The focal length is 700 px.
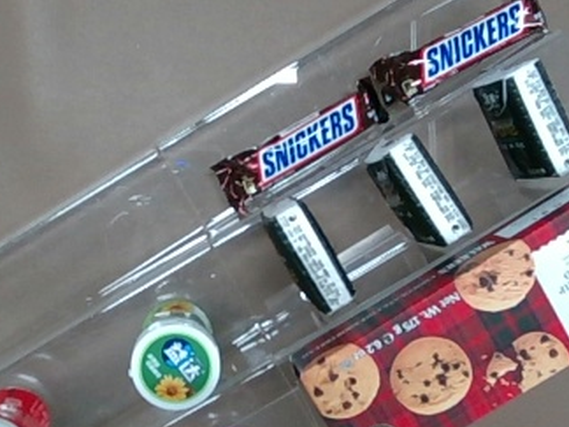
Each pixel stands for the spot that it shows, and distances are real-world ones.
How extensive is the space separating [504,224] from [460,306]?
0.245ft

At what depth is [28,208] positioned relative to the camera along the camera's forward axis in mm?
557

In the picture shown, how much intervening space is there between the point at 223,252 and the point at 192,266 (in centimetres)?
3.0

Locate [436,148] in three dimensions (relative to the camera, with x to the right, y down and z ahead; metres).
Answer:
(0.123, -0.052, 0.591)

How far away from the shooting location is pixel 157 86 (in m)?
0.566

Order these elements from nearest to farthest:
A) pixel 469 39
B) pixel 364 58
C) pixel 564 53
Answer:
pixel 469 39 < pixel 564 53 < pixel 364 58

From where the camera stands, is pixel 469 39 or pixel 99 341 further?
pixel 99 341

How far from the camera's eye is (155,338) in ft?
1.305

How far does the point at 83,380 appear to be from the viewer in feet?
1.859

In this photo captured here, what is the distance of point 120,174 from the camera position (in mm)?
564

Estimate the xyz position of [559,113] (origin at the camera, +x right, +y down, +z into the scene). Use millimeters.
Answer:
(163, -59, 446)

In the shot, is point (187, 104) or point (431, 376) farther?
point (187, 104)

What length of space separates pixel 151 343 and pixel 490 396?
20.9 centimetres

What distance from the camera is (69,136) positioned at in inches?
22.02

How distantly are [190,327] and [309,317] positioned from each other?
0.175 m

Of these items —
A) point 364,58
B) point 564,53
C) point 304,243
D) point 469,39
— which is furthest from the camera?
point 364,58

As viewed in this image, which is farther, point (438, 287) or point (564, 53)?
point (564, 53)

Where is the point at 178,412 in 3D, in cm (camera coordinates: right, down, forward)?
(-6.6, 12.5, 42.7)

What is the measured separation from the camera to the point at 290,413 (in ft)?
1.619

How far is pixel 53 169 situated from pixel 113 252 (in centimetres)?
8.4

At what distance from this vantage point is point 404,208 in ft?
1.493

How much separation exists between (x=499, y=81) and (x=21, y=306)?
1.303ft

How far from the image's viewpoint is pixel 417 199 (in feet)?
1.420
